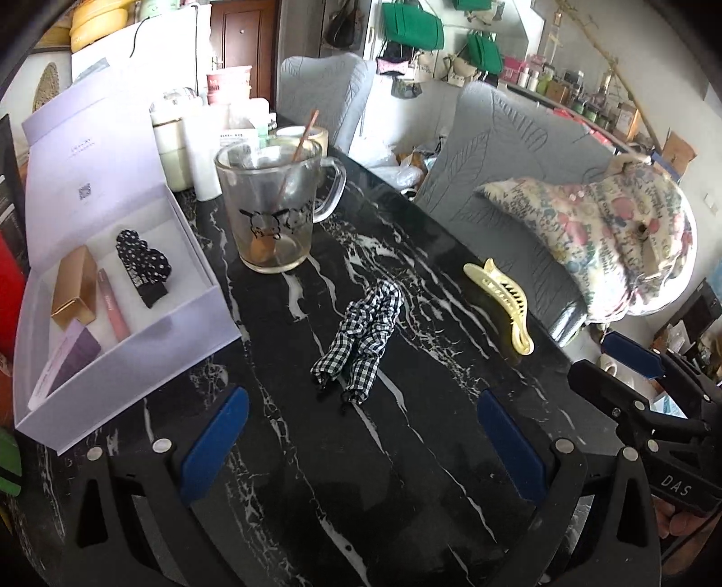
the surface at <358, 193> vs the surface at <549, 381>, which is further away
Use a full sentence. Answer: In this photo, of the surface at <358, 193> and the surface at <549, 381>, the more distant one is the surface at <358, 193>.
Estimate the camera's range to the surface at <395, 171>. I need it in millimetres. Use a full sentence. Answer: From where the picture was taken, the surface at <395, 171> is about 1688 millimetres away.
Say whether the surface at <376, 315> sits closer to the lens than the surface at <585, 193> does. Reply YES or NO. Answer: YES.
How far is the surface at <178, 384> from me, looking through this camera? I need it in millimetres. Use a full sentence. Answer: The z-distance from the camera to the surface at <178, 384> is 169 millimetres.
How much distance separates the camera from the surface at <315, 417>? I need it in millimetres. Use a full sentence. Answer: The image puts the surface at <315, 417> at a depth of 172 millimetres.
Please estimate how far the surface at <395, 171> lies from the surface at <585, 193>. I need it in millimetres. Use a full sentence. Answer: The real-world distance between the surface at <395, 171> and the surface at <585, 193> is approximately 1603 millimetres.
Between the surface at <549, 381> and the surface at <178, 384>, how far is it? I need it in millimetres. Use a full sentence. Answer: The surface at <549, 381> lies at a distance from the surface at <178, 384> of about 314 millimetres.
